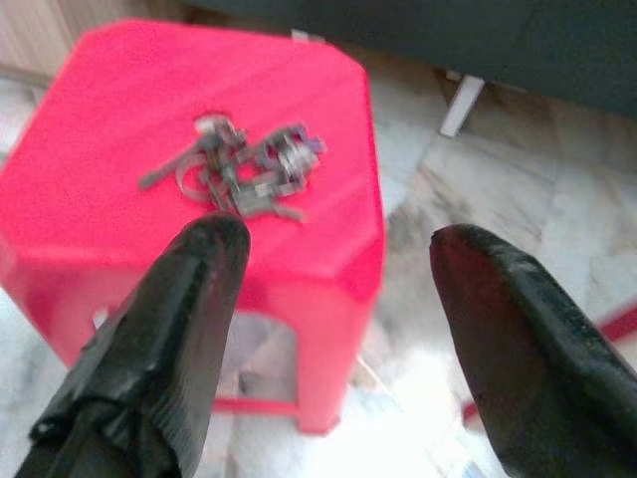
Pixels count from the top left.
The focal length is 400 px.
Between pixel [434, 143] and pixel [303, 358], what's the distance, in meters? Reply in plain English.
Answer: As the crow flies, pixel [434, 143] to pixel [303, 358] is 0.792 m.
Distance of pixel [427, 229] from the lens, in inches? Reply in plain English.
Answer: Pixel [427, 229] has a depth from the camera of 33.3 in.
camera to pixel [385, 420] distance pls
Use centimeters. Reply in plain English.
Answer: Pixel [385, 420] lies at roughly 62.9 cm from the camera.
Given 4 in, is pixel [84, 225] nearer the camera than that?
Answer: Nope
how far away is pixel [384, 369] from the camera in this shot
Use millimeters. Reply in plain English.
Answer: The camera is separated from pixel [384, 369] by 673 mm.
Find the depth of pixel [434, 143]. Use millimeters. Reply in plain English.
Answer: Pixel [434, 143] appears at a camera distance of 992 mm.
